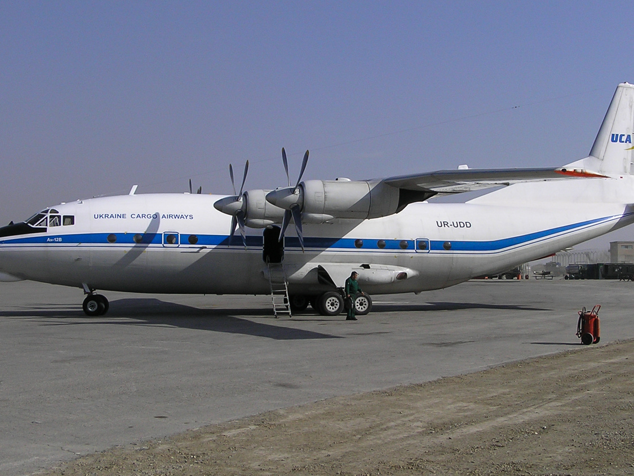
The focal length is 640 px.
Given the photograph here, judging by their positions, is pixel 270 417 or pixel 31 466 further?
pixel 270 417

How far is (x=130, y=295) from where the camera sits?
40385 millimetres

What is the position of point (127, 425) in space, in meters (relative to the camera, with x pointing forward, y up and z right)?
(7.37, -2.16, -2.18)

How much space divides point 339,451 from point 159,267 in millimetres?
16267

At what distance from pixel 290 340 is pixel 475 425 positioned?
8594mm

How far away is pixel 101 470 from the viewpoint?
5.66 metres

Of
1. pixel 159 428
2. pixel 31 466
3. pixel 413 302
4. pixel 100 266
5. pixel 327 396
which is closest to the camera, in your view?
pixel 31 466

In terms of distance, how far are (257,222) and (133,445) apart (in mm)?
14598

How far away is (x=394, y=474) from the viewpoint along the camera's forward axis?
17.9ft

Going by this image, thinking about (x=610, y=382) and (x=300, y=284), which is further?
(x=300, y=284)

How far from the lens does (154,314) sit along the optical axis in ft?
75.3

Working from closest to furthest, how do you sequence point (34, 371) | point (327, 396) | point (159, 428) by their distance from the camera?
point (159, 428) → point (327, 396) → point (34, 371)

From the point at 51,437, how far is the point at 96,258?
1505 centimetres

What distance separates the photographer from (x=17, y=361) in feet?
39.2

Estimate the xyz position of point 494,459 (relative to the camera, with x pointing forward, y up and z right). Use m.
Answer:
(5.84, -2.07, 1.66)

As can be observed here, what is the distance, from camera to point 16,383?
32.3ft

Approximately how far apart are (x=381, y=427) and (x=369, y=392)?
2.09 metres

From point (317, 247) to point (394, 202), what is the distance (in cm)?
389

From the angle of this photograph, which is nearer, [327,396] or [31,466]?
[31,466]

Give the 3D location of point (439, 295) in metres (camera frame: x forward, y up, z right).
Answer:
(36.84, -3.35, 7.18)

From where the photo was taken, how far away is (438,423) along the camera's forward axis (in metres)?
7.32

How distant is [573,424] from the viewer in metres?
7.09

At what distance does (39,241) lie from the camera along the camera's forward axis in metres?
21.0
